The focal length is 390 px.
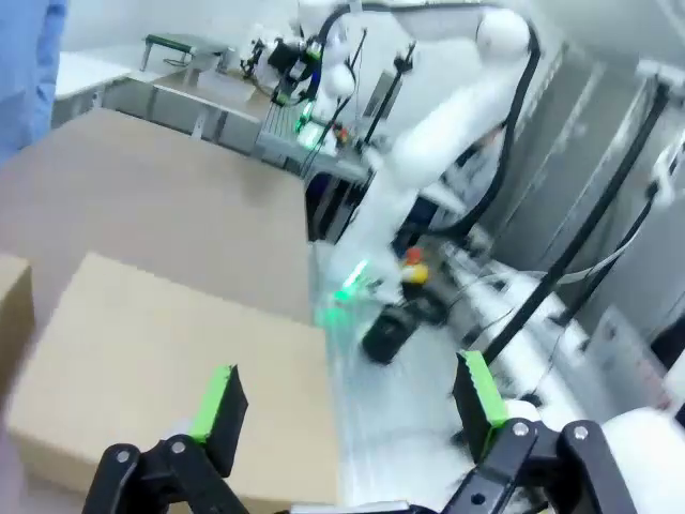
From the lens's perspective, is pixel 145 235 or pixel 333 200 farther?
pixel 333 200

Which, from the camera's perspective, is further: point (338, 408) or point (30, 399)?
point (338, 408)

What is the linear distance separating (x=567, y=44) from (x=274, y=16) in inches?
96.23

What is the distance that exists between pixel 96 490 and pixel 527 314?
1.926 ft

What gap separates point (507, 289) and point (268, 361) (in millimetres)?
982

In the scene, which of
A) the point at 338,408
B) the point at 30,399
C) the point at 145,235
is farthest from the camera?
the point at 338,408

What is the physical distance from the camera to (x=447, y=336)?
998 millimetres

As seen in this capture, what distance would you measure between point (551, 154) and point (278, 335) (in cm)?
309.4

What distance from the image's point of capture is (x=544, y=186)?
9.172 ft

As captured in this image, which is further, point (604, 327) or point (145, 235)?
point (604, 327)

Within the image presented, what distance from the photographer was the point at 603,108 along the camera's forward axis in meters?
2.304

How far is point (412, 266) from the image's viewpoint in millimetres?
1050

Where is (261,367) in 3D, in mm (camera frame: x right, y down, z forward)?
(-72, 94, 334)

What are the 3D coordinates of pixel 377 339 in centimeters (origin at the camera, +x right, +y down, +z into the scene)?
(7.0, 15.4, 76.5)

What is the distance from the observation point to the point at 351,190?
7.231ft

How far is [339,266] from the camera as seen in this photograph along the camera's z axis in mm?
910

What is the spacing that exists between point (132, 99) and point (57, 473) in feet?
7.297

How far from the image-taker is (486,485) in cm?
7.3

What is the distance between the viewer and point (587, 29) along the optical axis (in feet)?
6.983

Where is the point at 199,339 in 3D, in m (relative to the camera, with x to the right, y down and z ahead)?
(-0.127, 0.069, 0.325)

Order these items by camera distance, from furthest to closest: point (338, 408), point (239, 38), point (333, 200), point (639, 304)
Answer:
point (239, 38)
point (333, 200)
point (639, 304)
point (338, 408)

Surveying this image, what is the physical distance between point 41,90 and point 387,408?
908 mm

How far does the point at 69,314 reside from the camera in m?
0.261
